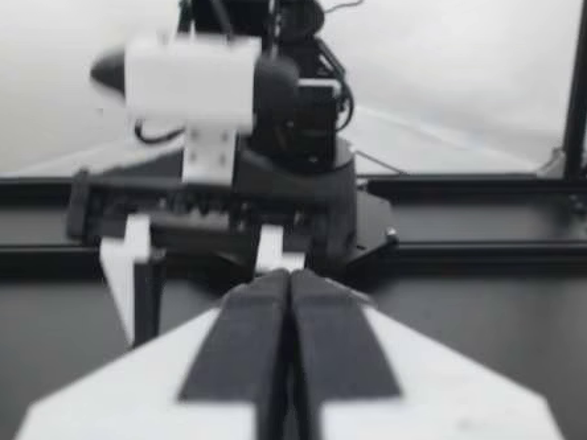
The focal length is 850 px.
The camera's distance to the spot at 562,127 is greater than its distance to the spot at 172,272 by 17cm.
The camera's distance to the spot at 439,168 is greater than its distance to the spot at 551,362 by 37cm.
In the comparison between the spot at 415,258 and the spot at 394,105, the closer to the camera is the spot at 415,258.
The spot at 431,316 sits 70cm from the camera.
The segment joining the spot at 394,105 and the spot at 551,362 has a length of 44cm.
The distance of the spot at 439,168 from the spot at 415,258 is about 25cm.
